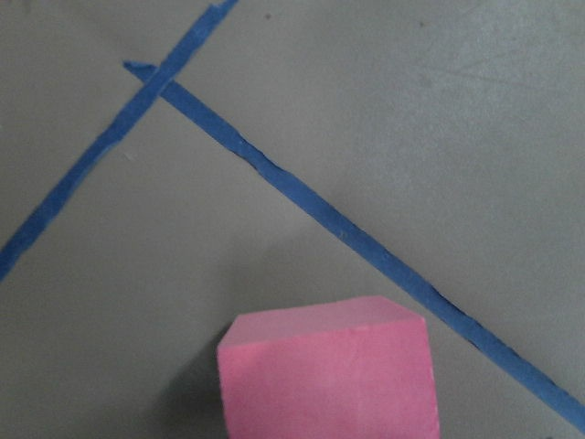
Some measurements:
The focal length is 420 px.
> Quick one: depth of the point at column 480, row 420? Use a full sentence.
The distance from the camera to the point at column 480, row 420 is 0.193 m.
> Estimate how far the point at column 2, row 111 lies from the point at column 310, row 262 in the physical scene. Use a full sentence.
A straight line from the point at column 310, row 262 to the point at column 2, row 111 would be 0.164 m long.
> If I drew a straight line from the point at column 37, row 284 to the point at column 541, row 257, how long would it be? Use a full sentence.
Going straight from the point at column 37, row 284 to the point at column 541, row 257 covers 0.235 m.
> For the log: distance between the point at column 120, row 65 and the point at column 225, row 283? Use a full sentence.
The 3D distance between the point at column 120, row 65 and the point at column 225, row 283 comes to 0.116 m.
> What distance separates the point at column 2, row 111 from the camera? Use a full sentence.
The depth at the point at column 2, row 111 is 0.202 m.
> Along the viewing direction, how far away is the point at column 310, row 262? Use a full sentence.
Seen from the camera, the point at column 310, row 262 lies at a depth of 0.197 m.
